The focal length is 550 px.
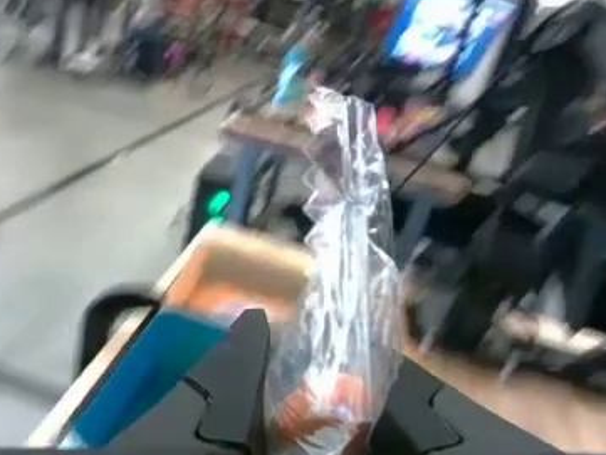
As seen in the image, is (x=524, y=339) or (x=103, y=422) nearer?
(x=103, y=422)

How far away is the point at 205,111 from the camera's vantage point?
5446mm

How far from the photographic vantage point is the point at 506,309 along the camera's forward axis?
73.2cm

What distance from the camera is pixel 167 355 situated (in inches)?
20.90

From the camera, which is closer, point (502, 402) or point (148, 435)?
point (148, 435)

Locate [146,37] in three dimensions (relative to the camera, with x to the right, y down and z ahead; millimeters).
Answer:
(-1639, -1984, 5633)

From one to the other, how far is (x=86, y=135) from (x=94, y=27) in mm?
2067

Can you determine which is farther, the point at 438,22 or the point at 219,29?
the point at 219,29

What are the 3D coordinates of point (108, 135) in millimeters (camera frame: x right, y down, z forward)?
(-1545, -732, 4209)

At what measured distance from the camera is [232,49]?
571.0 centimetres

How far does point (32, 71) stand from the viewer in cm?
536.6

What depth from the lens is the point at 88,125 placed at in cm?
430.0

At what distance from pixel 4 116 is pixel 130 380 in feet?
13.918

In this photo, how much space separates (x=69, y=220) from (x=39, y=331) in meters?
0.998

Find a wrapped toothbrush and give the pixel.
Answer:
(336, 350)

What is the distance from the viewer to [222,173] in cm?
229.1

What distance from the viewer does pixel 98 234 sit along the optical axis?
2684 mm

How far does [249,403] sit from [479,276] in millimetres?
671
